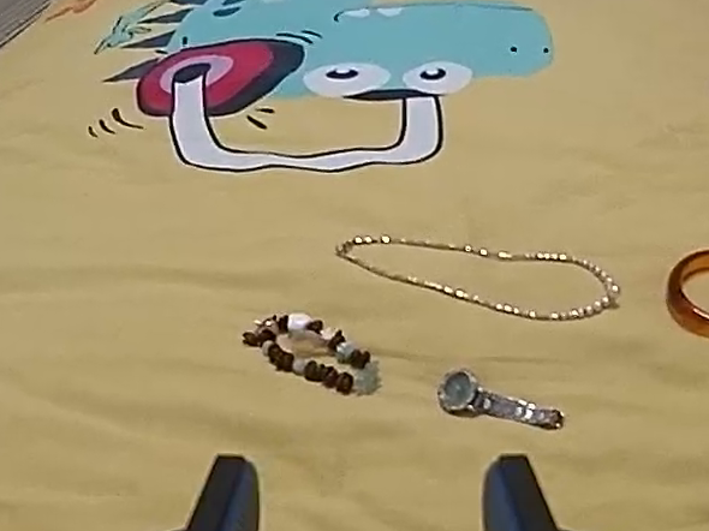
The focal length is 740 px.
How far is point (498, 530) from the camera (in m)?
0.108
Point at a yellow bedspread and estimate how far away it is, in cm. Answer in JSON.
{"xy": [572, 55], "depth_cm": 73.1}
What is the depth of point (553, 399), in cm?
38.5
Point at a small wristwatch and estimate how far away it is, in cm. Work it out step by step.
Location: (458, 392)
Endpoints: (439, 384), (546, 429)
Size in pixels = √((546 - 439)² + (429 - 384)²) = 116 px
Actual size ≈ 6.4 cm
Distance from the camera = focal length · actual size / size in pixels = 740 · 6.4 / 116 = 40.8 cm
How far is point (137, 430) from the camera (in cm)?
39.2
